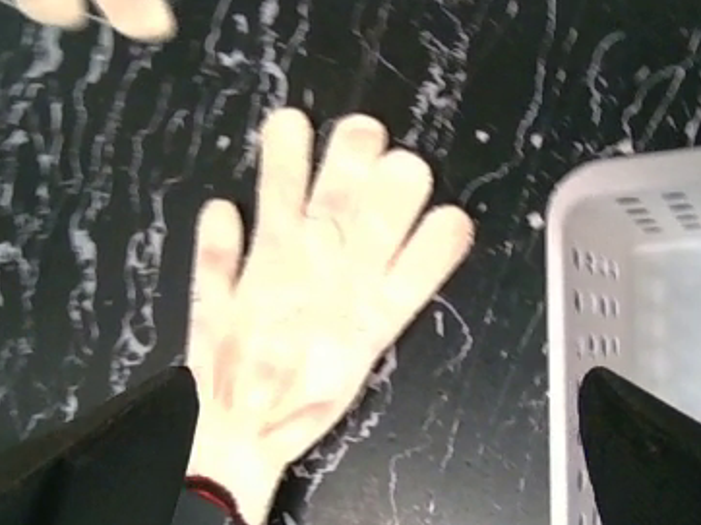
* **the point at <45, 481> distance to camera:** 89 mm
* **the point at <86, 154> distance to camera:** 492 mm
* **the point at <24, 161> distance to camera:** 523 mm
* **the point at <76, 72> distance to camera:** 506 mm
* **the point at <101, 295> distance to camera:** 472 mm
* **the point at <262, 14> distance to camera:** 429 mm
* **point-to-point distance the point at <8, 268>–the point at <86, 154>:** 99 mm
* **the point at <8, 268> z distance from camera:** 521 mm
